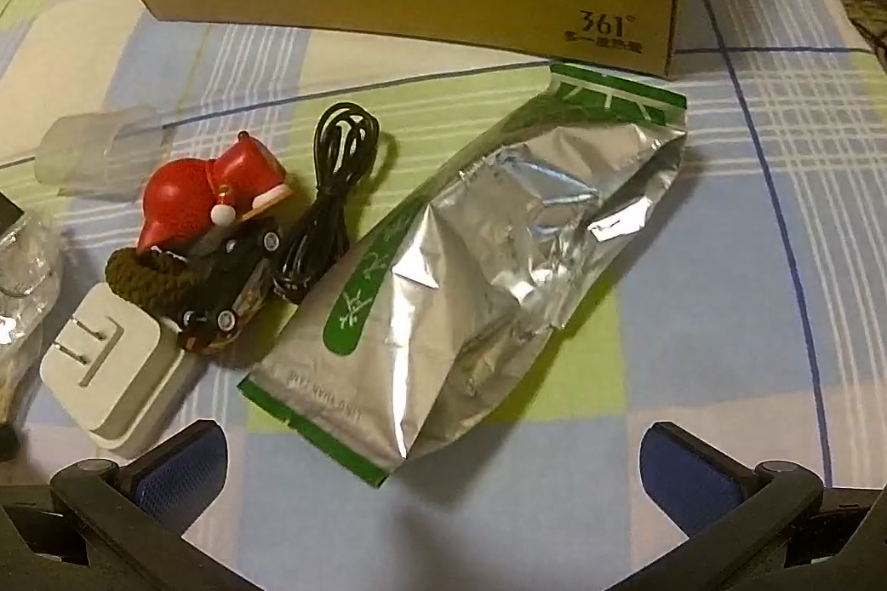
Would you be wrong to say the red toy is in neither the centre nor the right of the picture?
no
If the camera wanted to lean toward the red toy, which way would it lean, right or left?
left
